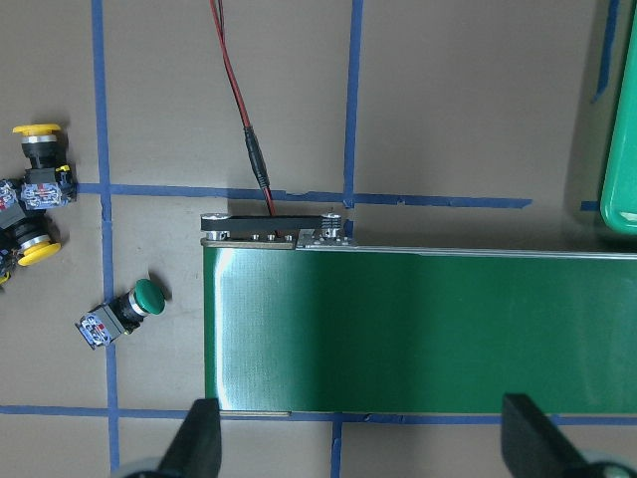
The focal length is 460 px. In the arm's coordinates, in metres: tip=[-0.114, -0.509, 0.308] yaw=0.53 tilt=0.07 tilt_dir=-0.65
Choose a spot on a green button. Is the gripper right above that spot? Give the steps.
Green button: pixel (149, 296)
Where the gripper would land: (328, 259)
Offset right in the picture ≈ -0.176 m
Offset up in the picture ≈ -0.047 m
Picture right, in the arm's axes = (cos(yaw), sin(yaw)) = (cos(0.53), sin(0.53)) = (0.863, 0.506)
Picture up, in the arm's axes = (-sin(yaw), cos(yaw)) = (-0.506, 0.863)
Move = offset right × picture right + offset up × picture up = -0.176 × (0.863, 0.506) + (-0.047) × (-0.506, 0.863) = (-0.128, -0.130) m
Goal = tip + move = (-0.114, -0.509) + (-0.128, -0.130) = (-0.242, -0.639) m
Distance to move = √((-0.128)² + (-0.130)²) = 0.182 m
Lined up (within 0.02 m)? 0.182 ≥ 0.02, so no
